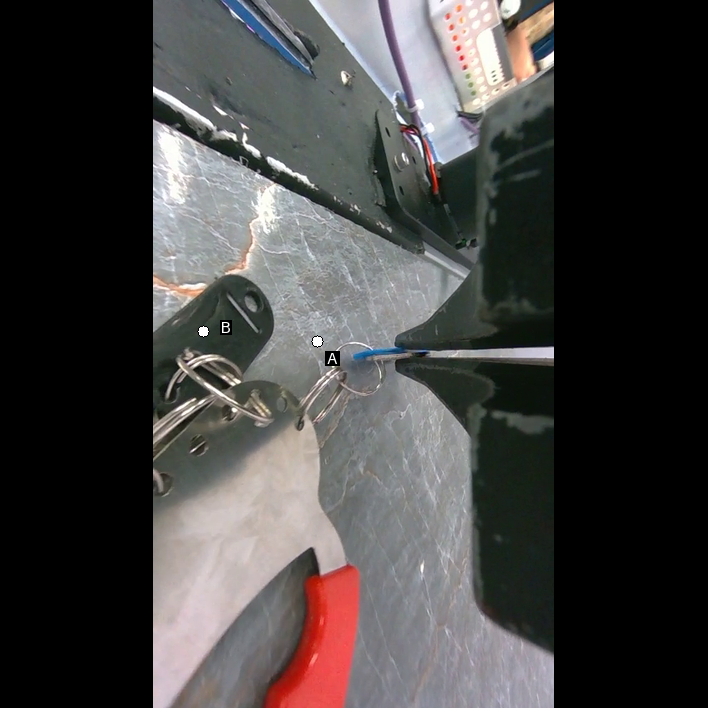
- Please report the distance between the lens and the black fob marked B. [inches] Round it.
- Around 3 in
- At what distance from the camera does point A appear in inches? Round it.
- Around 5 in
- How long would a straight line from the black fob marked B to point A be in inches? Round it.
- Around 2 in
